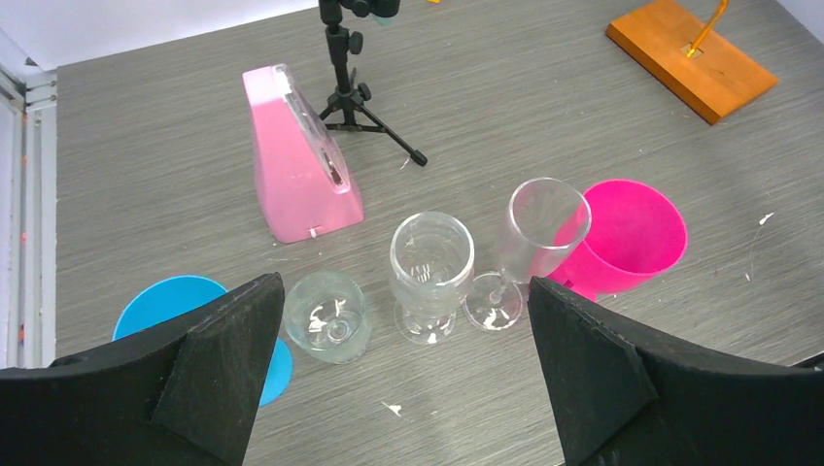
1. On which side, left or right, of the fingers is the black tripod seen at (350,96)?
left
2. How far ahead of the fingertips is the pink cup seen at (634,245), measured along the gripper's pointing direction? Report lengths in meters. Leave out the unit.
0.144
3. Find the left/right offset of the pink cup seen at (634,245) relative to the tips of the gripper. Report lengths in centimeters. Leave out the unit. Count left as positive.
-19.7
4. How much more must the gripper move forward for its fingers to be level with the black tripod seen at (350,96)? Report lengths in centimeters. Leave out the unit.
35.9
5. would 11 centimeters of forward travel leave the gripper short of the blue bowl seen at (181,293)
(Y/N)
N
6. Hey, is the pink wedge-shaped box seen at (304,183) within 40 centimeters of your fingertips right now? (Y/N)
Y
